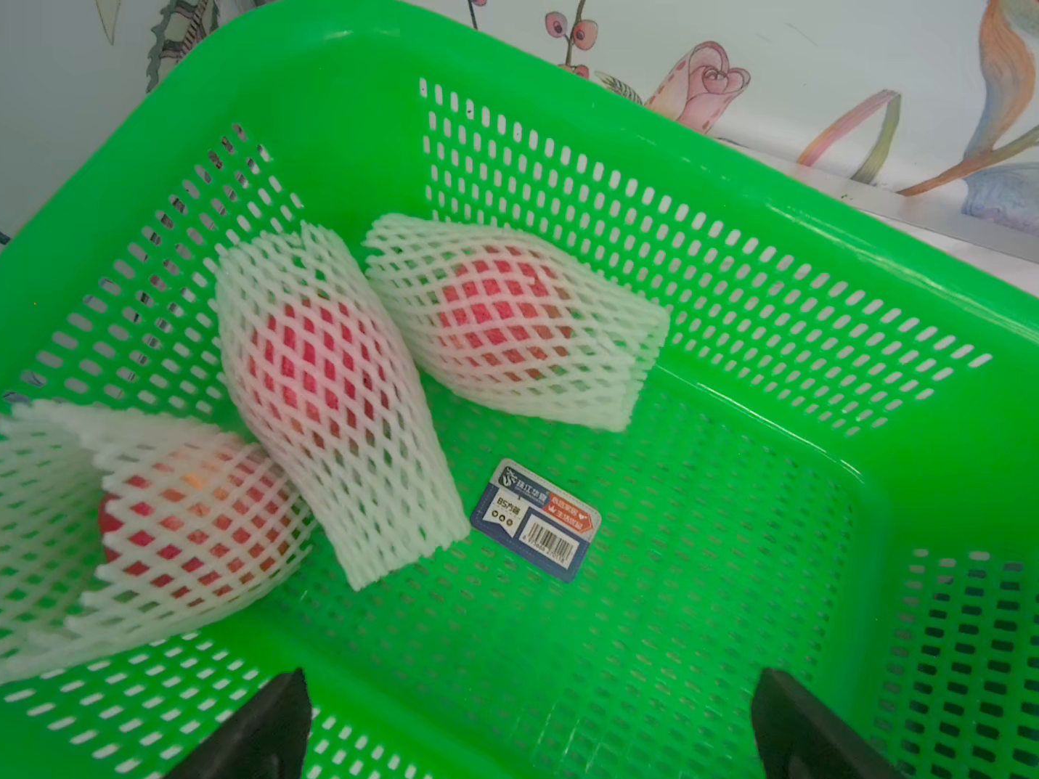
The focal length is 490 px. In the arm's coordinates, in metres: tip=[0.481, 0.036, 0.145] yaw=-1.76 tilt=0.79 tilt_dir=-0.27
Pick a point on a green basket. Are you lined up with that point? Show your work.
Green basket: pixel (895, 491)
Going straight down, the gripper lands at: (513, 641)
Offset right in the image ≈ 0.181 m
Offset up in the image ≈ 0.060 m
Image right, in the arm's axes = (cos(yaw), sin(yaw)) = (cos(-1.76), sin(-1.76)) = (-0.188, -0.982)
Image up, in the arm's axes = (-sin(yaw), cos(yaw)) = (0.982, -0.188)
Move = offset right × image right + offset up × image up = 0.181 × (-0.188, -0.982) + 0.060 × (0.982, -0.188) = (0.025, -0.189) m
Target = tip + move = (0.481, 0.036) + (0.025, -0.189) = (0.506, -0.153) m
Length of the move = √(0.025² + (-0.189)²) = 0.191 m
Lined up (within 0.02 m)? 0.191 ≥ 0.02, so no
